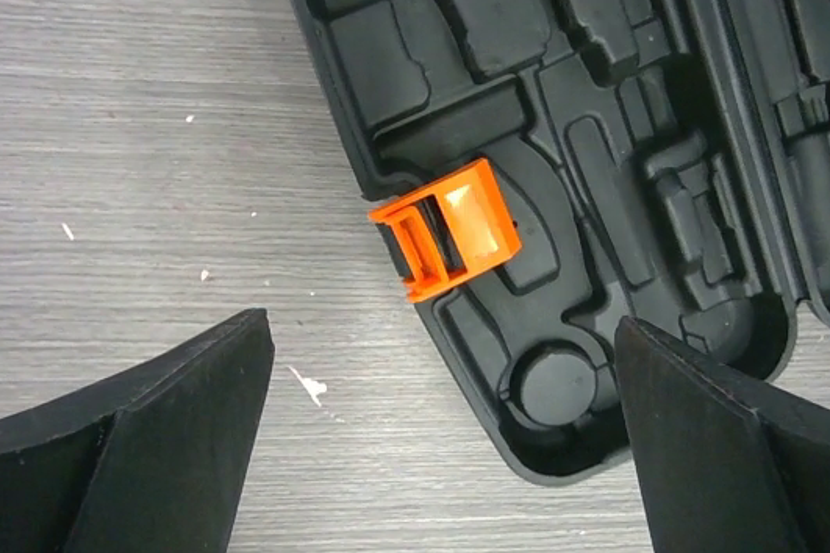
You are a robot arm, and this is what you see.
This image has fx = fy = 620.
Which horizontal direction in the frame leads the case seen at (694,69) to the orange latch?
Answer: left
Quick one: in the image, is the case seen at (694,69) down or up from the orange latch?
Answer: up
